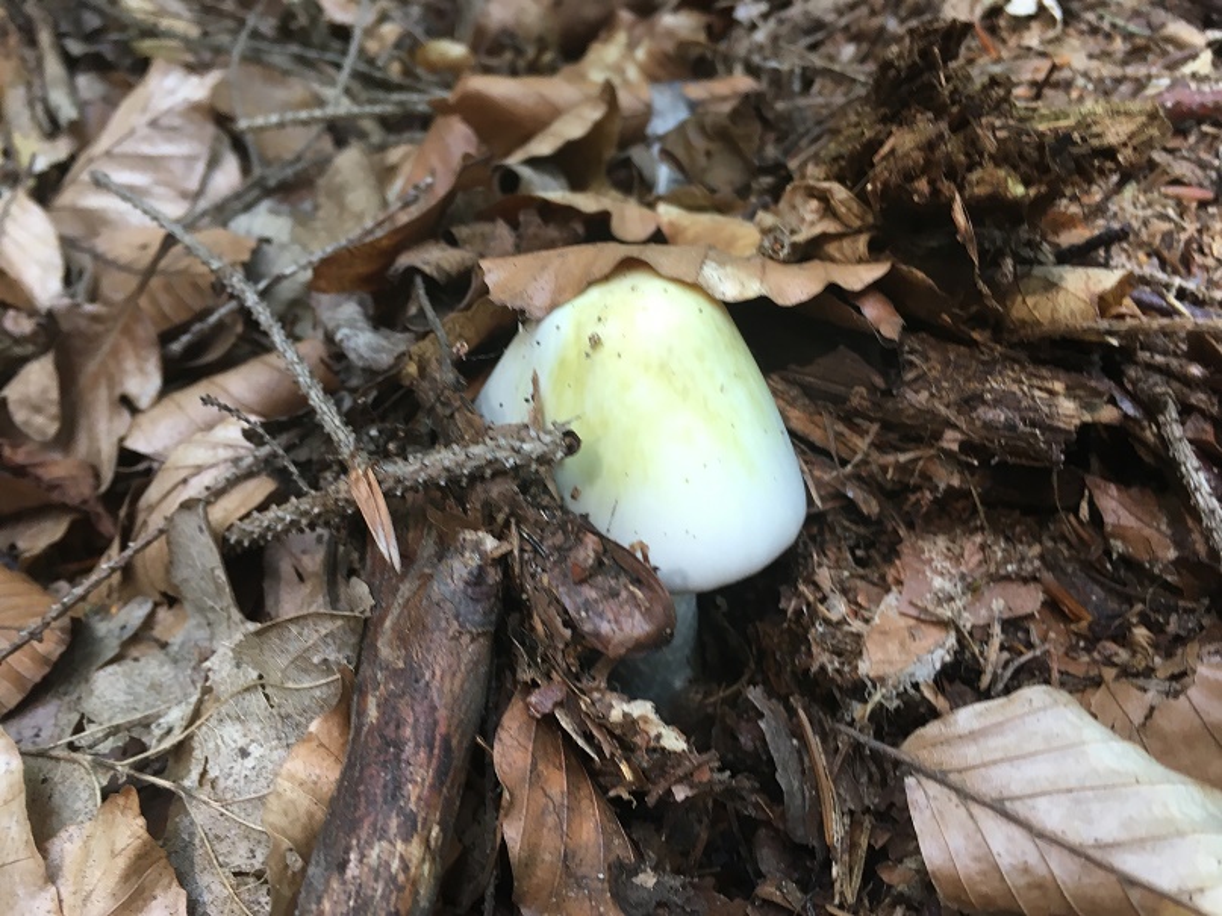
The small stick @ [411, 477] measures 0.5 centimeters across.
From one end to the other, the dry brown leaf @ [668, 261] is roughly 6.4 centimeters.
